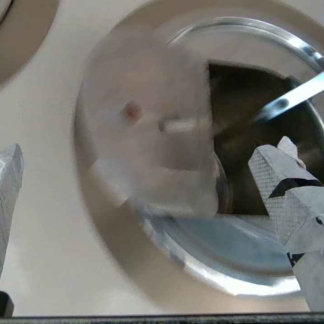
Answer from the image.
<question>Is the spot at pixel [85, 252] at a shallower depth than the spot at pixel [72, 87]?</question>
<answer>yes</answer>
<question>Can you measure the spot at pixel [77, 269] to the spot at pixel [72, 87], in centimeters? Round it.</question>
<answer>15</answer>
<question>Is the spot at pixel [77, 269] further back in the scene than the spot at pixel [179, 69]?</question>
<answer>no</answer>
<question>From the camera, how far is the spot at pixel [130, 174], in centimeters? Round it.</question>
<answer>22</answer>
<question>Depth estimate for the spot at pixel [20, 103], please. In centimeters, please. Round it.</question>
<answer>22</answer>
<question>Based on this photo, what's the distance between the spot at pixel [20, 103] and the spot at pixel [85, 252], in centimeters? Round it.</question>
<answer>13</answer>
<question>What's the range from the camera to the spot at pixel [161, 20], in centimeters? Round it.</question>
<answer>27</answer>
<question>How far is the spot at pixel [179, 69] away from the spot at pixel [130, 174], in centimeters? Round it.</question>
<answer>11</answer>
